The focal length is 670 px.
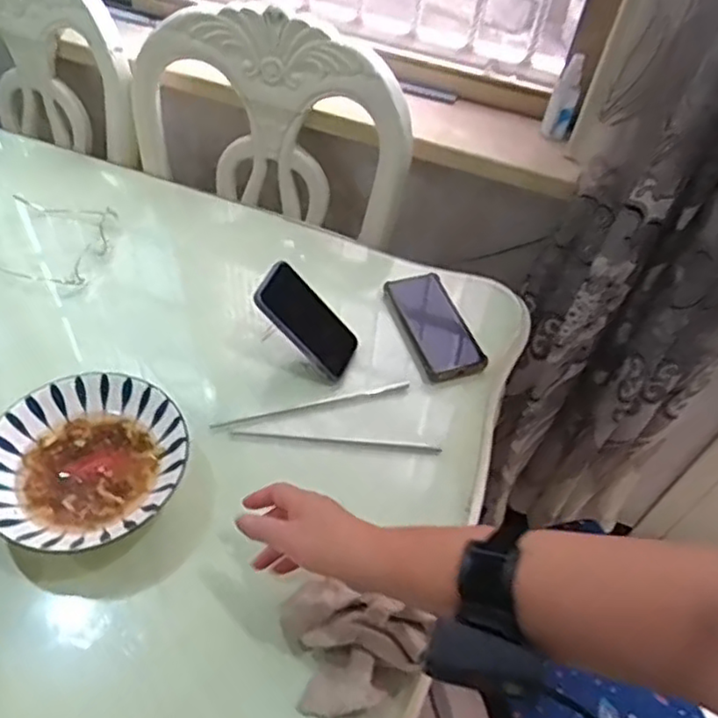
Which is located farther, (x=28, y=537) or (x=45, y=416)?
(x=45, y=416)

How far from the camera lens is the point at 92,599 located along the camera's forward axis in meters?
0.61

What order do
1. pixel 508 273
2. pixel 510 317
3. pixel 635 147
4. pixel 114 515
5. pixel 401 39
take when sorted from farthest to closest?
1. pixel 401 39
2. pixel 508 273
3. pixel 510 317
4. pixel 635 147
5. pixel 114 515

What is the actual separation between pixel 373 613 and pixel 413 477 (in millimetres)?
174

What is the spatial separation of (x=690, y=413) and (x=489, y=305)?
55.9 cm

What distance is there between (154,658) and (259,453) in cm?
21.5

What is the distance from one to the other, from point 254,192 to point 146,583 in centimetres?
63.1

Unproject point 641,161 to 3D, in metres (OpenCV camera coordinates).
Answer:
(0.316, -0.222, 0.761)

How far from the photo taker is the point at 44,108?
3.570ft

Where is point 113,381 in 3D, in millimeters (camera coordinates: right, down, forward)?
(-259, 23, 702)

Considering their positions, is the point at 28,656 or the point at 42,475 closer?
the point at 28,656

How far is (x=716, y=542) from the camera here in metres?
1.36

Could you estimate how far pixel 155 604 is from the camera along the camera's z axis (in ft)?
2.03

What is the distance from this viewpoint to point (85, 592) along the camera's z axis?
2.024ft

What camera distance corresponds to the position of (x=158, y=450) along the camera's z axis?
26.75 inches

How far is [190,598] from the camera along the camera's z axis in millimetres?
625

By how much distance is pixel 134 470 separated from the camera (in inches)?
26.37

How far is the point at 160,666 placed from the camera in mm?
589

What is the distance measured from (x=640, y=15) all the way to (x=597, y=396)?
574mm

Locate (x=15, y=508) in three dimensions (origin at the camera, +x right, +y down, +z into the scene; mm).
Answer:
(-323, 140, 624)

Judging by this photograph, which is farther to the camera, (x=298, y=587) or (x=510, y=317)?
(x=510, y=317)

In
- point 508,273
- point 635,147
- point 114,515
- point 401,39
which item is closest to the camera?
point 114,515

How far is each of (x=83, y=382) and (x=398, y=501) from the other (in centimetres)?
35.3
